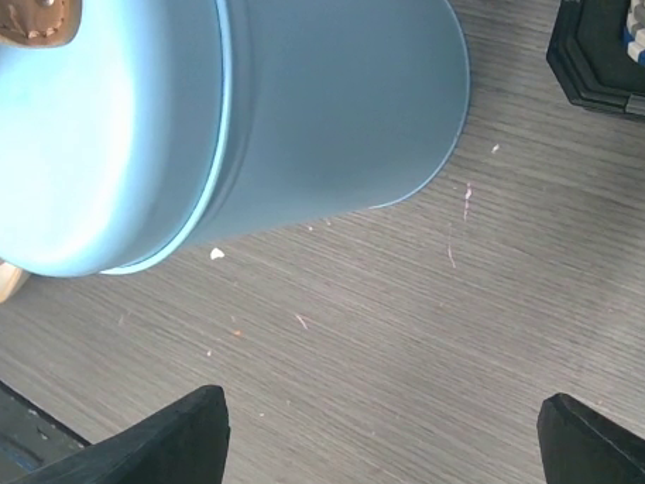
what sideways move puts the gripper in line with the lunch box at column 227, row 113? In centimetres, please. Answer in JSON. Count right as positive. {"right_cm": -3.3}
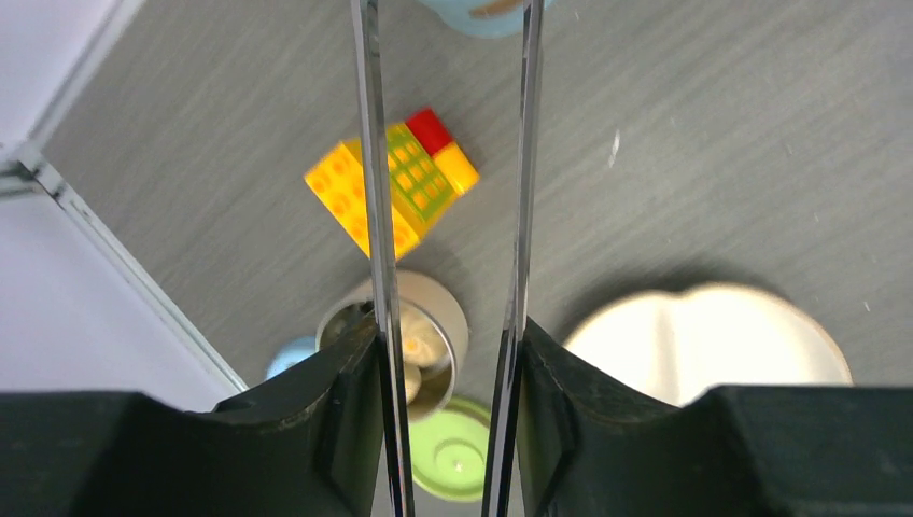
what sideways move puts the gripper in line with the toy brick at column 340, row 194? In centimetres, please. Answer in JSON. Positive means right. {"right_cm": -5.9}
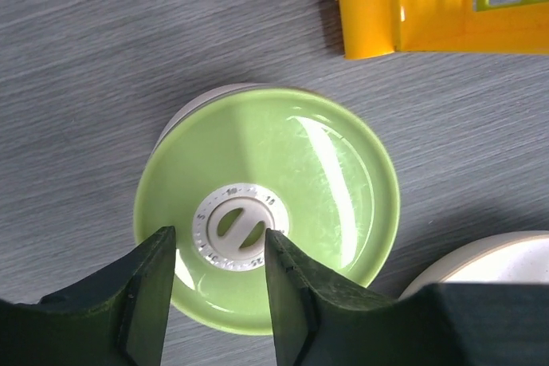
what sideways move puts the gripper in line with the yellow toy block at column 445, row 28? In centimetres, please. Answer in JSON. Use signs: + is right. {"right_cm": 10.1}
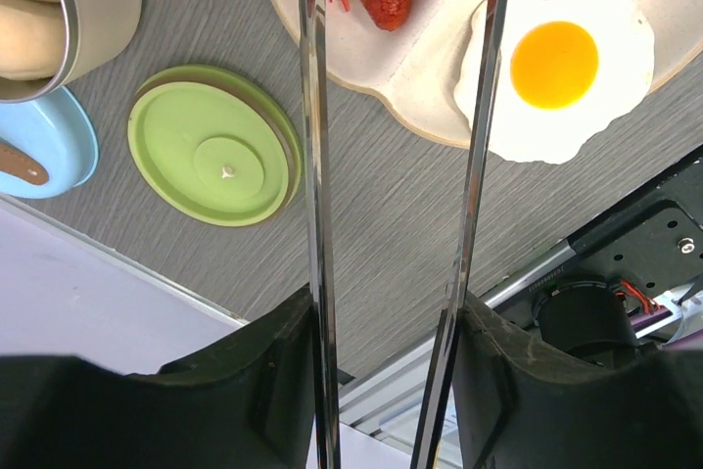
what sideways move puts the gripper in line with the cream plate at column 413, row 82? In centimetres, please. Answer in JSON. Use signs: + is right. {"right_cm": 1.3}
